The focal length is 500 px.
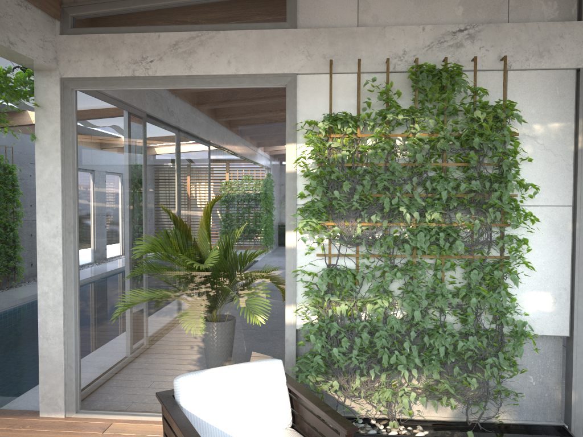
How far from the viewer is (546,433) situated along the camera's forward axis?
11.8ft

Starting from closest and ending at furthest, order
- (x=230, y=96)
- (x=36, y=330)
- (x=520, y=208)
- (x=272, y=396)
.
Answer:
(x=272, y=396)
(x=520, y=208)
(x=230, y=96)
(x=36, y=330)

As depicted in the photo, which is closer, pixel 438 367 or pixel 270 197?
pixel 438 367

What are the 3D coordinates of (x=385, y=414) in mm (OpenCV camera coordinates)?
(667, 1397, 3595)

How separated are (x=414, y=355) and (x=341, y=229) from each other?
1.01 meters

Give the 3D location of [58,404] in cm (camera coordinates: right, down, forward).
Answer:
(-183, 147, 397)

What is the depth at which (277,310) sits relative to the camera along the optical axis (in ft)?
12.6

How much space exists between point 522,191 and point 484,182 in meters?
0.37

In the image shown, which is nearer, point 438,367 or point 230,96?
point 438,367

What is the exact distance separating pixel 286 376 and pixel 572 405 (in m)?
2.16

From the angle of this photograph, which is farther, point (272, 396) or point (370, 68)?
point (370, 68)

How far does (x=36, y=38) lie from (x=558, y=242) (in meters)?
4.01

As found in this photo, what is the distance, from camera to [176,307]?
12.8 feet

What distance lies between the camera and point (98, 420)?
3.92 m

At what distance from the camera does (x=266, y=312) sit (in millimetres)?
3853

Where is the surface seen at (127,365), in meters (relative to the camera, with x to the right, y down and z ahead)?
(-1.29, 1.15, 3.97)

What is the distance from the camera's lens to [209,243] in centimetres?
387

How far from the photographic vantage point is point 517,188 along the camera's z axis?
348 centimetres

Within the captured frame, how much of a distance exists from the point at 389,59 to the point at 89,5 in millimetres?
2303

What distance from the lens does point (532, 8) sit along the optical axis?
3.58 metres

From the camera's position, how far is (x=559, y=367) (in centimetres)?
372

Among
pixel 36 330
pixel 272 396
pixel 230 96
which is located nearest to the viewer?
pixel 272 396

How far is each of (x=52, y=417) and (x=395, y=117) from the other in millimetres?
3480
